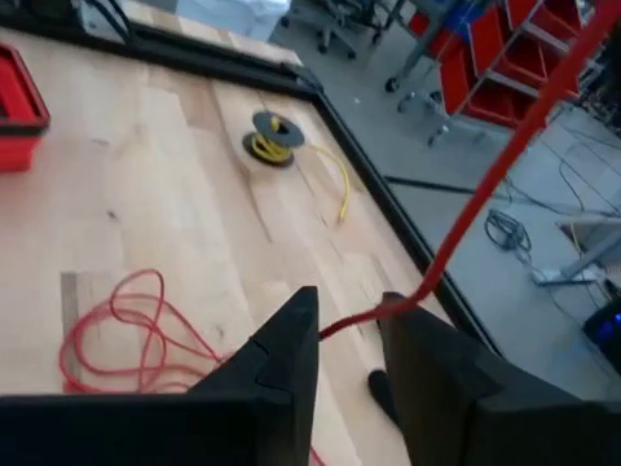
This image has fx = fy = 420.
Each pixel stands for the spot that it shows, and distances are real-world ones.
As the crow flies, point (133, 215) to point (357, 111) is 2.639 m.
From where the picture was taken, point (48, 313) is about 0.265 m away.
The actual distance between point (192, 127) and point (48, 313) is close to 0.275 m.
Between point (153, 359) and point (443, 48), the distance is 3.331 m.
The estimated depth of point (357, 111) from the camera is 2.824 m.
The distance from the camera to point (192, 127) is 0.479 m.
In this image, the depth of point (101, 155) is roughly 0.383 m.
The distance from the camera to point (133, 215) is 0.352 m.
